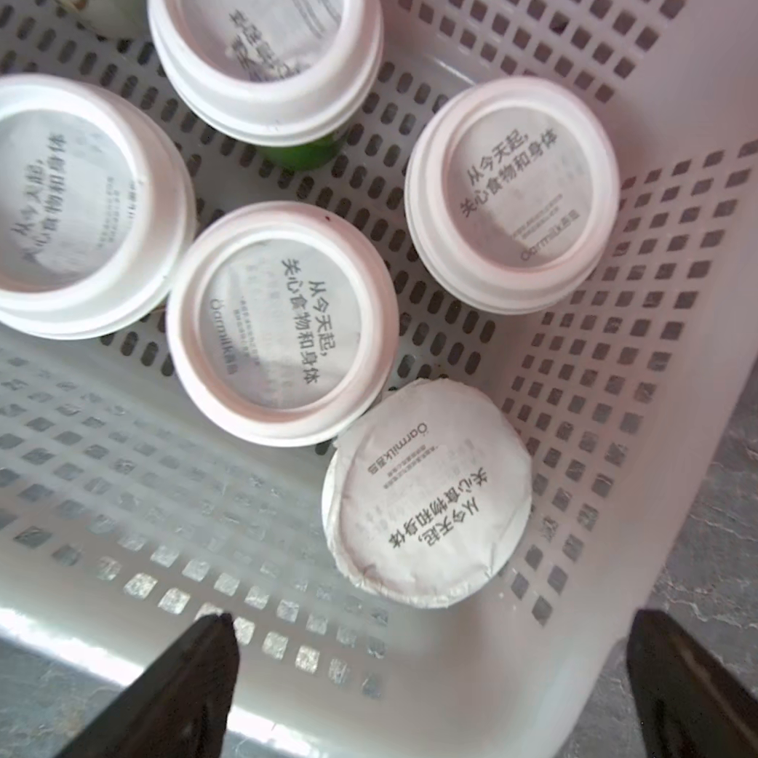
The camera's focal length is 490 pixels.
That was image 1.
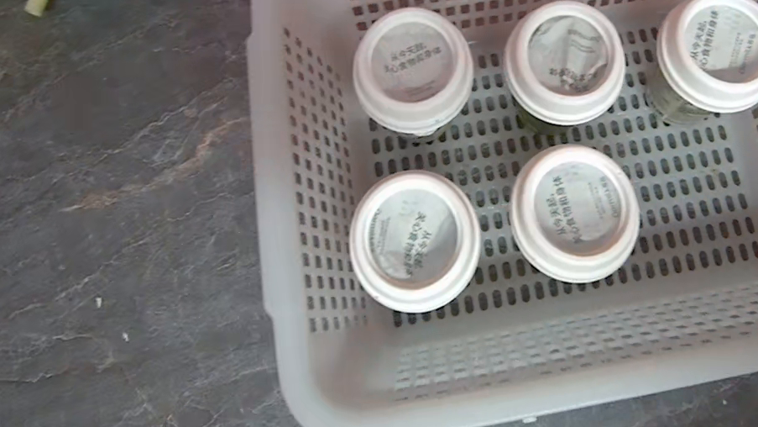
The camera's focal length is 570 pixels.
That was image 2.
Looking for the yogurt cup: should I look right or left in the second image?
right

